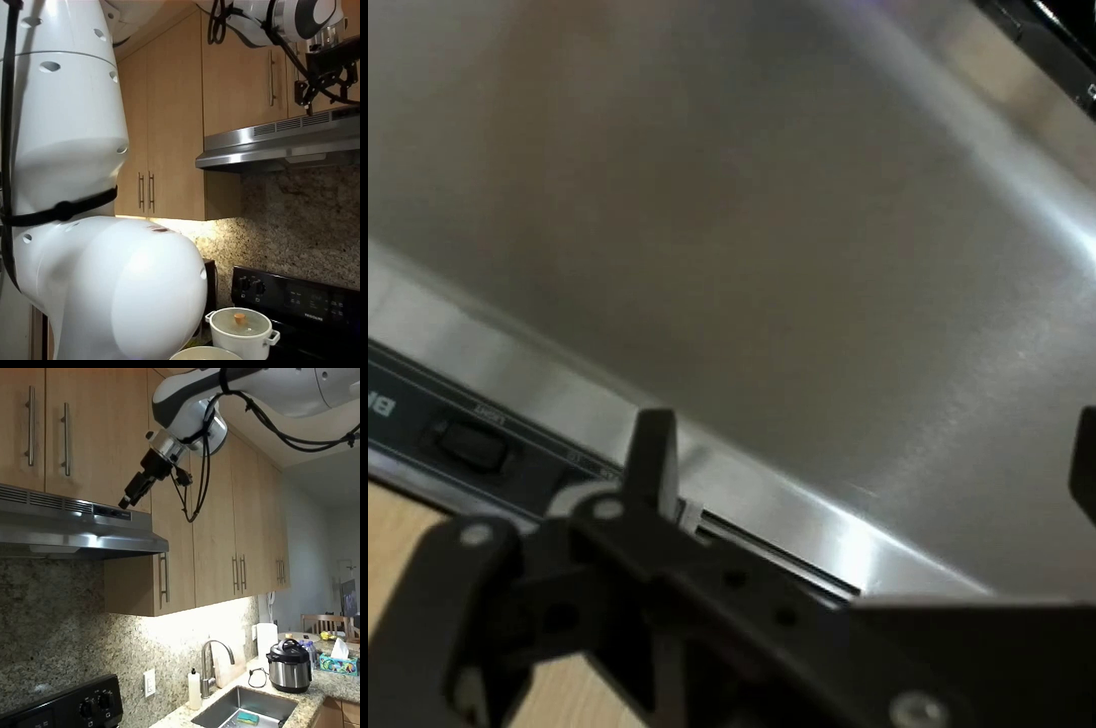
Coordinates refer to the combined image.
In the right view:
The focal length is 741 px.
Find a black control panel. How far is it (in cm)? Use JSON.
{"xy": [409, 403], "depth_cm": 23.6}
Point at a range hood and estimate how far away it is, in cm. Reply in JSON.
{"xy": [747, 253], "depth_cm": 22.1}
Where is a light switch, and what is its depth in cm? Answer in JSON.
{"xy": [472, 446], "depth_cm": 24.1}
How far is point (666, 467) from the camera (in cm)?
13.3
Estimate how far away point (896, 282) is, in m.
0.221
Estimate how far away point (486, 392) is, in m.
0.249
